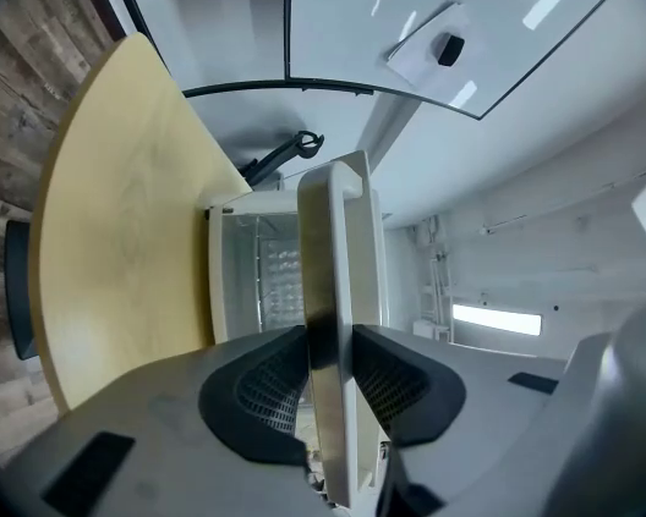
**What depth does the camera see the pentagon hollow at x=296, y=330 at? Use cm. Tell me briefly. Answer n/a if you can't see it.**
n/a

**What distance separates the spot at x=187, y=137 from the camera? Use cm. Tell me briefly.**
18.6 centimetres from the camera.

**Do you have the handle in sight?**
Yes

